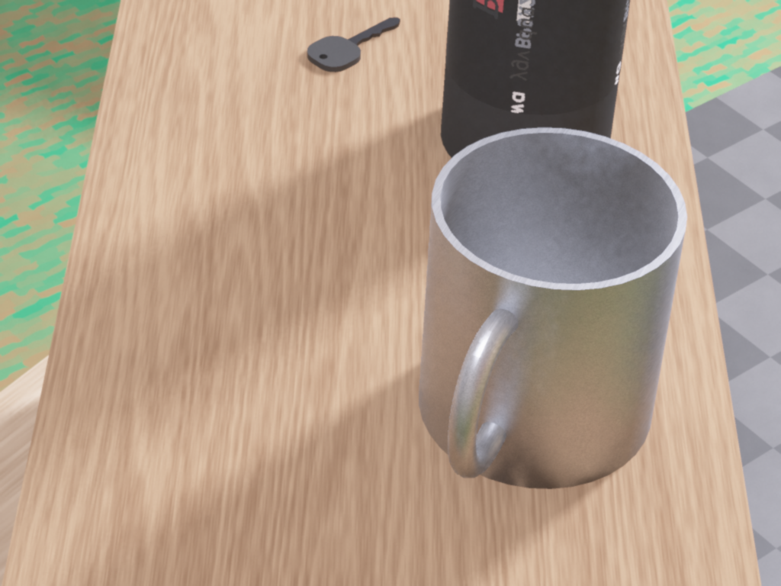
Distance to the key located at (345, 49) exceeds distance to the mug located at (544, 333) by how much? Answer in a sentence.
I'd say 250 millimetres.
Is the point at (261, 61) less than 500 millimetres away from where the picture was taken? Return a boolean.
false
Does the point at (528, 352) lie farther from the camera than the point at (753, 516)? Return a boolean.
false
If I'm looking through this camera, how far away is the point at (396, 553)? Tell me briefly.
Close to 711 millimetres.
Please report the distance between the lens and the point at (183, 262). Answer in a sentence.
Its depth is about 824 millimetres.
How distant is the key located at (345, 49) from the point at (396, 553)? Tell me briefly.
306 millimetres
what is distance of the point at (26, 459) to the camera
Tell me briefly.
About 1110 millimetres from the camera.
